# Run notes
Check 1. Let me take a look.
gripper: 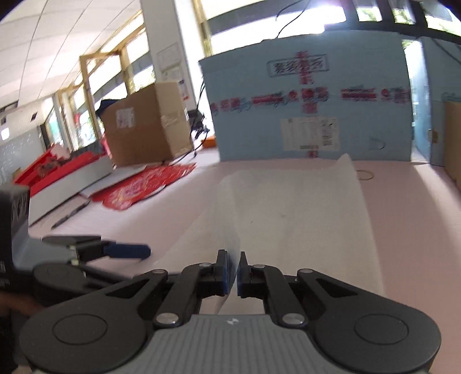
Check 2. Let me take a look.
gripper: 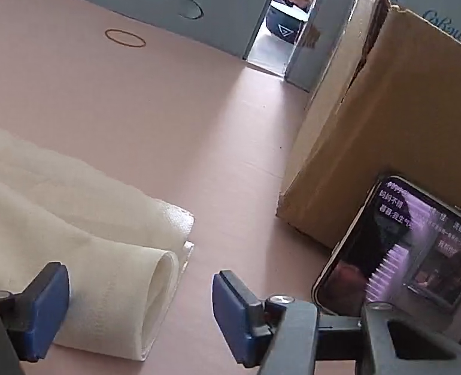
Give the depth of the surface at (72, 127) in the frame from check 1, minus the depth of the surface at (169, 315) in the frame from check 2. 329.9cm
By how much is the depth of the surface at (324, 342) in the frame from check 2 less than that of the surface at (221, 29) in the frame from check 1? 228.6cm
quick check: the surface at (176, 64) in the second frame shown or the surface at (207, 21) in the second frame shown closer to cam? the surface at (176, 64) in the second frame shown
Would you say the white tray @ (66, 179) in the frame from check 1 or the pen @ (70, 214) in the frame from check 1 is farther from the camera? the white tray
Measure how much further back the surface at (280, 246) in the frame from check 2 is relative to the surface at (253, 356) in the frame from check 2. ~15.7cm
